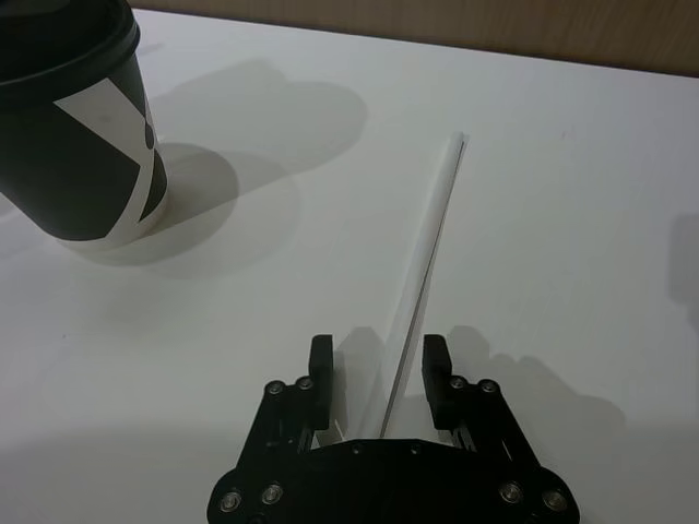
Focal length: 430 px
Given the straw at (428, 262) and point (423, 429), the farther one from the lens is the straw at (428, 262).
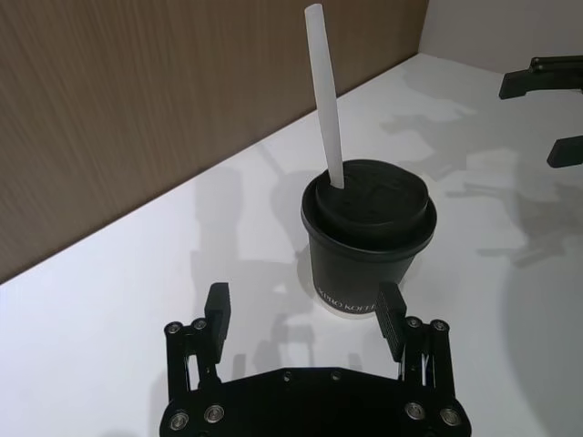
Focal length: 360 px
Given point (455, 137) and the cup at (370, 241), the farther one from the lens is point (455, 137).
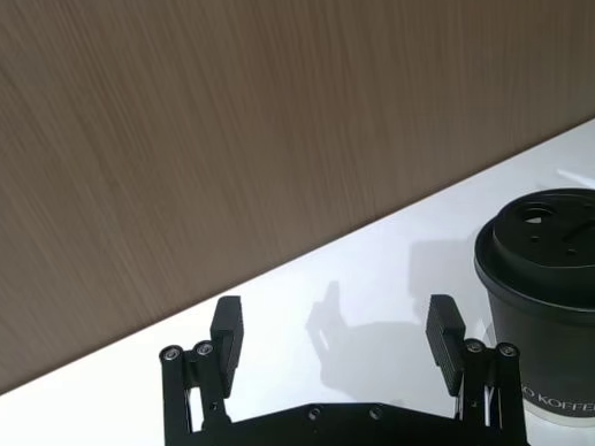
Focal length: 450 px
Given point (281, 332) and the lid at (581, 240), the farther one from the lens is point (281, 332).
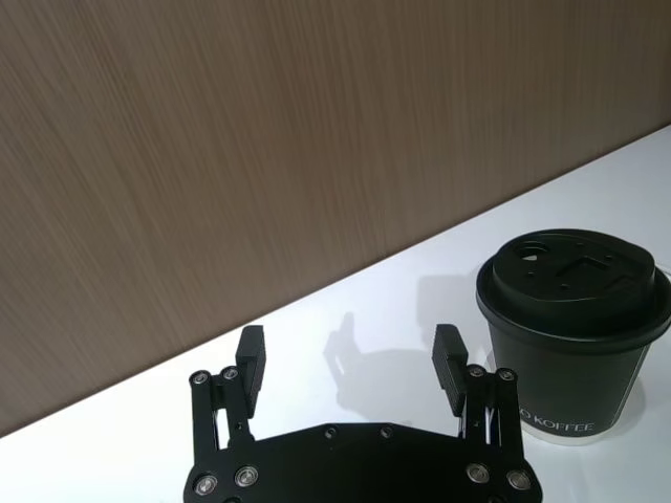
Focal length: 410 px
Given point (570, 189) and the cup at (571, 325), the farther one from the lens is point (570, 189).
